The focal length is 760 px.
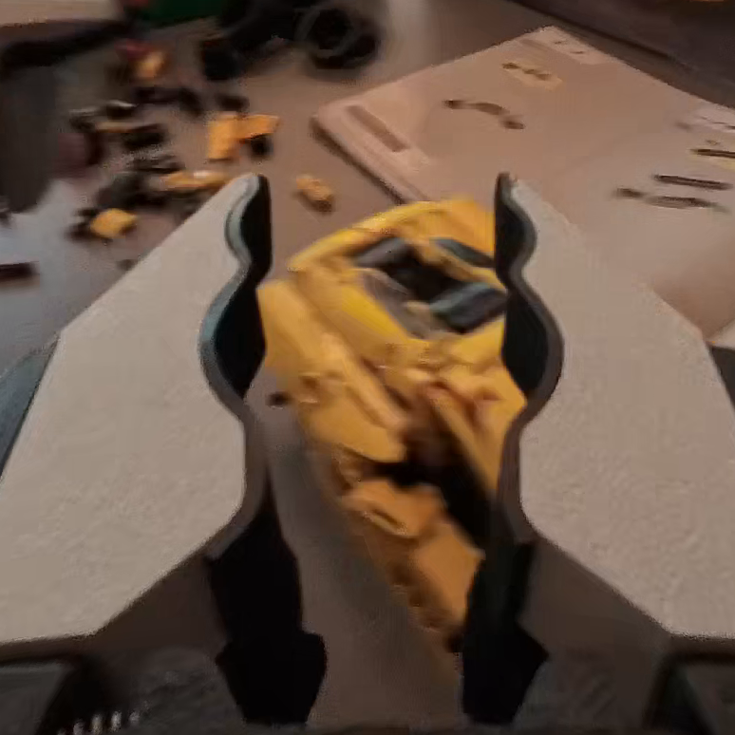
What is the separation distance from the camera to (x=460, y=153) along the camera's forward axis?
40.7 cm

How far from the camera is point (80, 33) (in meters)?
0.215

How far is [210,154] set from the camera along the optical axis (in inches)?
16.57

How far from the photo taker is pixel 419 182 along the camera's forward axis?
0.392 m

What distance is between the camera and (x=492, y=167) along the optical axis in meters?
0.395

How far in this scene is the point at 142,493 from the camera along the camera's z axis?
78 millimetres

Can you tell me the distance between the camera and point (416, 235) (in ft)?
0.959

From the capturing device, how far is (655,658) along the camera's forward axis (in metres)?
0.066
